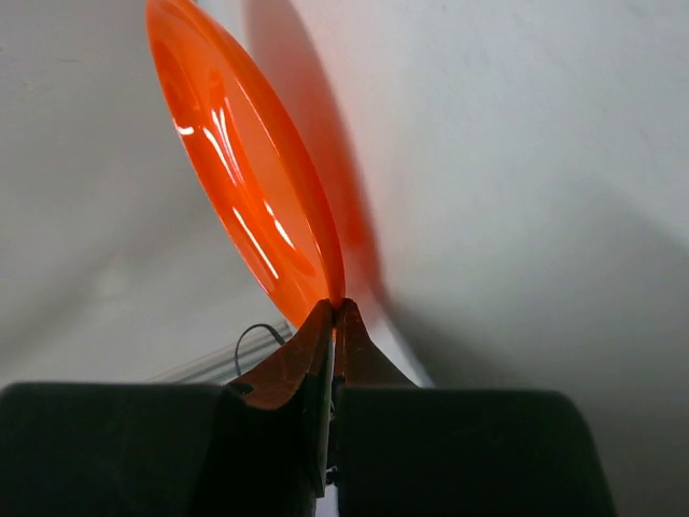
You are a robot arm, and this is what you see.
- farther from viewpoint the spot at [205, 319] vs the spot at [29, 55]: the spot at [205, 319]
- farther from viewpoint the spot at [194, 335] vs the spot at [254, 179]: the spot at [194, 335]
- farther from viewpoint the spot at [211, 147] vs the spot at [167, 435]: the spot at [211, 147]
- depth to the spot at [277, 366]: 8.6 centimetres
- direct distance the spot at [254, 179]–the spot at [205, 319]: 52.5 centimetres
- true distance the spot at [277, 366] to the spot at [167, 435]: 5.6 centimetres
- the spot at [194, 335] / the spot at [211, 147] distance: 53.4 centimetres
